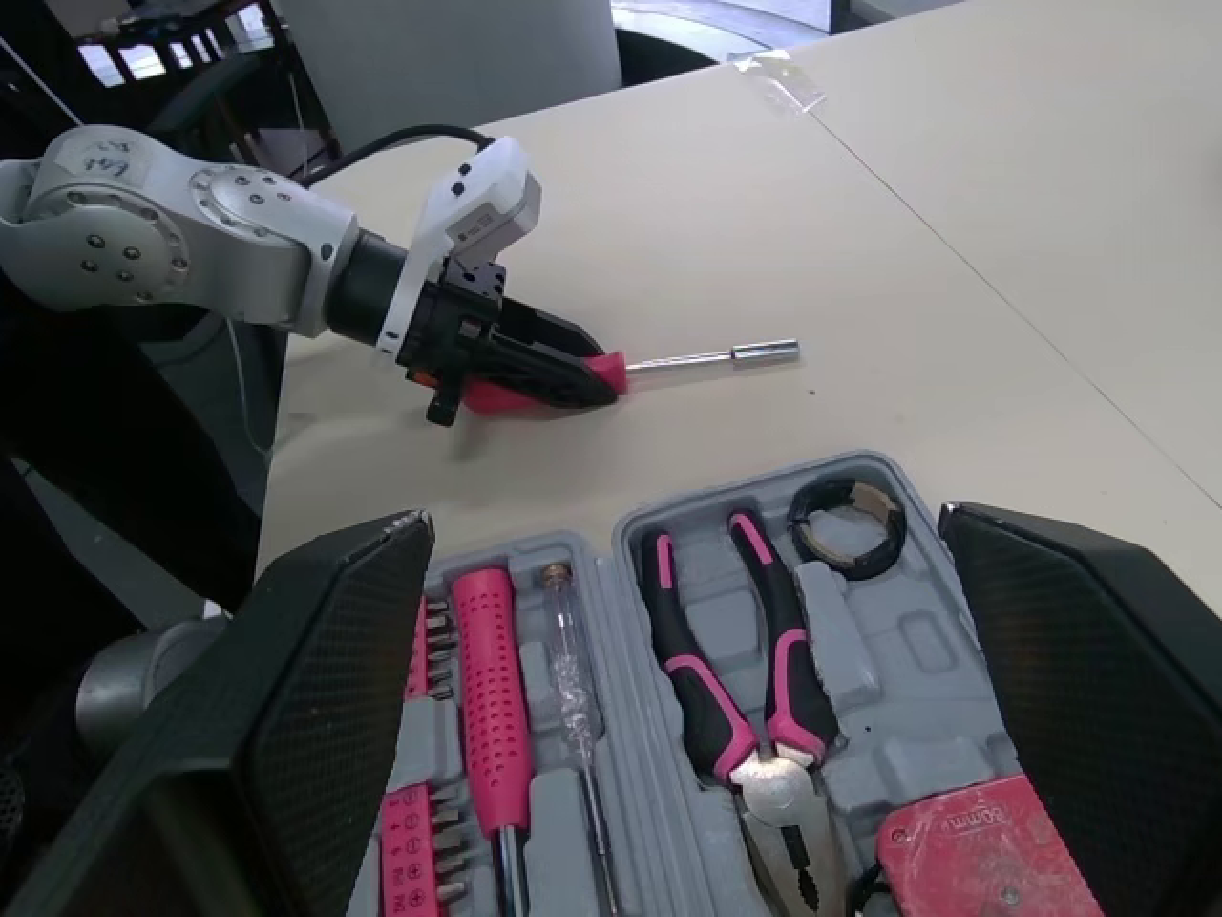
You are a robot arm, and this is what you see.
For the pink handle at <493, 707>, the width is 2.0cm.
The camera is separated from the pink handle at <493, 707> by 26.0cm.
